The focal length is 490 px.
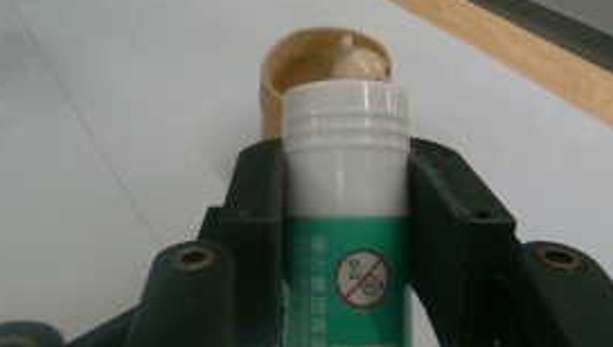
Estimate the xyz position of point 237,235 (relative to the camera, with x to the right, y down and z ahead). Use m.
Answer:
(-0.011, 0.009, 0.075)

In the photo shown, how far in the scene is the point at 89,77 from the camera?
36.9cm

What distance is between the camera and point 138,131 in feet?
1.090

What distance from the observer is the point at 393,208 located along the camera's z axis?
0.303 feet

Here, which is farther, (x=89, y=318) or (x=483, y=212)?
(x=89, y=318)

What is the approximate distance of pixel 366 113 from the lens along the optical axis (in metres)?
0.092

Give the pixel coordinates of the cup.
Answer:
(327,75)

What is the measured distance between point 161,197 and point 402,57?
225mm

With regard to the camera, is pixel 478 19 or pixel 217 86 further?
pixel 478 19

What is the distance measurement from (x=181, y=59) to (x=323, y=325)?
341mm

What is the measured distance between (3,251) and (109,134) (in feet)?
0.327

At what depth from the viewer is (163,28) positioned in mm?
421

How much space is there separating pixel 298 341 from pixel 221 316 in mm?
34

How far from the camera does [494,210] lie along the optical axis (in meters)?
0.078

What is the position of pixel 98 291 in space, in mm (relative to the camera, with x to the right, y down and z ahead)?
(-104, 59, 245)

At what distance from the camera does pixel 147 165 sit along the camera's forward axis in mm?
310

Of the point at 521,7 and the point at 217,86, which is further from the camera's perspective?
the point at 521,7

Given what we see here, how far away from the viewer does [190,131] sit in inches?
13.03
